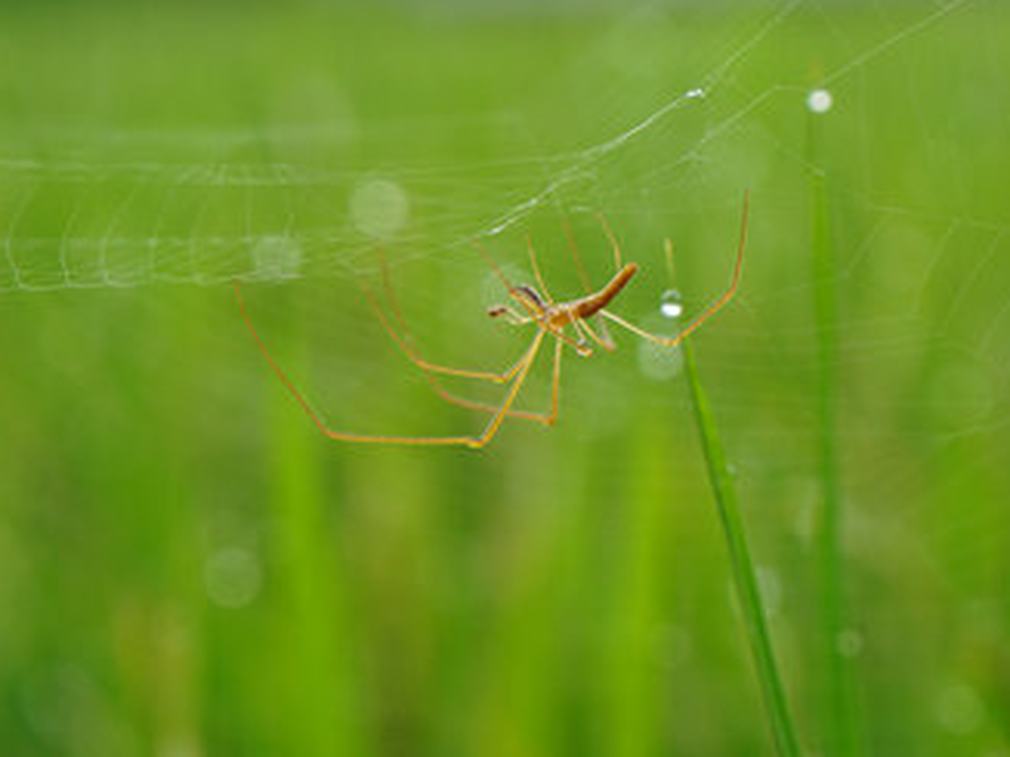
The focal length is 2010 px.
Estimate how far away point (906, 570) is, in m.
0.185
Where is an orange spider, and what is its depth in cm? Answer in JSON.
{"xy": [514, 310], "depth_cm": 14.7}
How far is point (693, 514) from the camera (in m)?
0.189
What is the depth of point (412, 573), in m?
0.184
